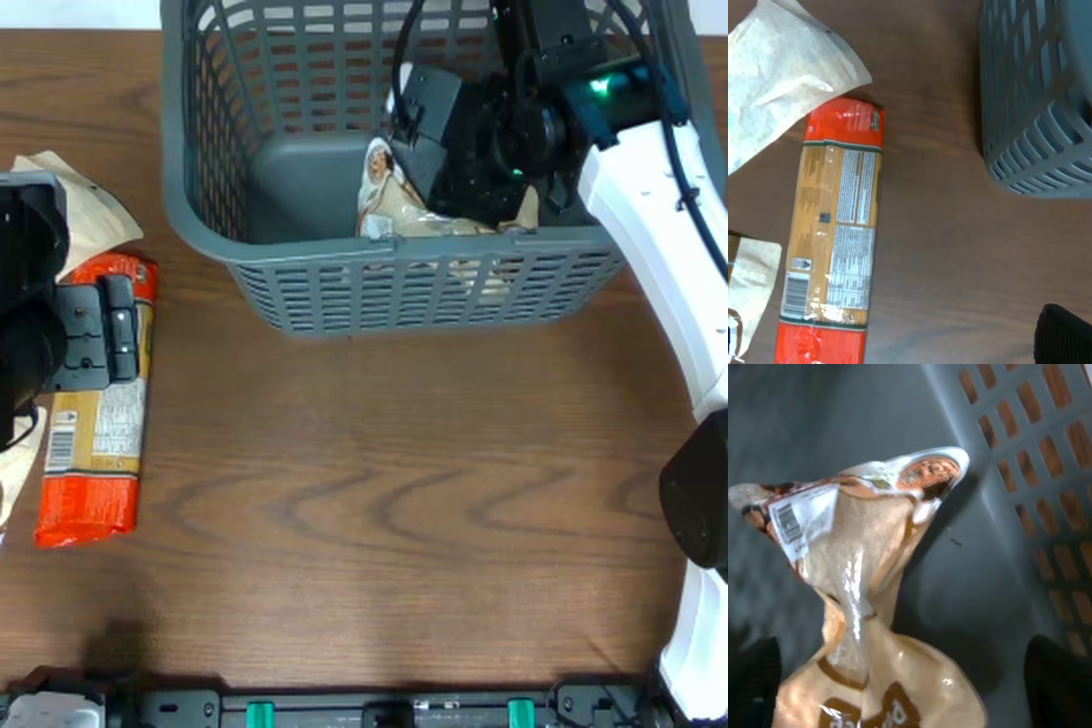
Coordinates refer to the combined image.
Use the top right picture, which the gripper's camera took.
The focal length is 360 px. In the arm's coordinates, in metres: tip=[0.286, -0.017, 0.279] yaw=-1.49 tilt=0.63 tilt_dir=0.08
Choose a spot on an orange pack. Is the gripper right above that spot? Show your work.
Orange pack: at (836, 239)
Spot straight below the gripper: (869, 278)
Offset right in the image ≈ -0.034 m
Offset up in the image ≈ 0.039 m
Image right, in the arm's axes = (cos(yaw), sin(yaw)) = (cos(-1.49), sin(-1.49)) = (0.081, -0.997)
Image up, in the arm's axes = (-sin(yaw), cos(yaw)) = (0.997, 0.081)
Move = offset right × image right + offset up × image up = -0.034 × (0.081, -0.997) + 0.039 × (0.997, 0.081) = (0.036, 0.037) m
New position = tip + move = (0.286, -0.017) + (0.036, 0.037) = (0.322, 0.020) m
Distance to move = √(0.036² + 0.037²) = 0.052 m
Lined up (within 0.02 m)? 0.052 ≥ 0.02, so no
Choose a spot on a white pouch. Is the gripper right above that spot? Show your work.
White pouch: at (759, 82)
Spot straight below the gripper: (869, 278)
Offset right in the image ≈ -0.118 m
Offset up in the image ≈ 0.202 m
Image right, in the arm's axes = (cos(yaw), sin(yaw)) = (cos(-1.49), sin(-1.49)) = (0.081, -0.997)
Image up, in the arm's axes = (-sin(yaw), cos(yaw)) = (0.997, 0.081)
Move = offset right × image right + offset up × image up = -0.118 × (0.081, -0.997) + 0.202 × (0.997, 0.081) = (0.192, 0.134) m
New position = tip + move = (0.286, -0.017) + (0.192, 0.134) = (0.478, 0.117) m
Distance to move = √(0.192² + 0.134²) = 0.234 m
Lined up (within 0.02 m)? 0.234 ≥ 0.02, so no
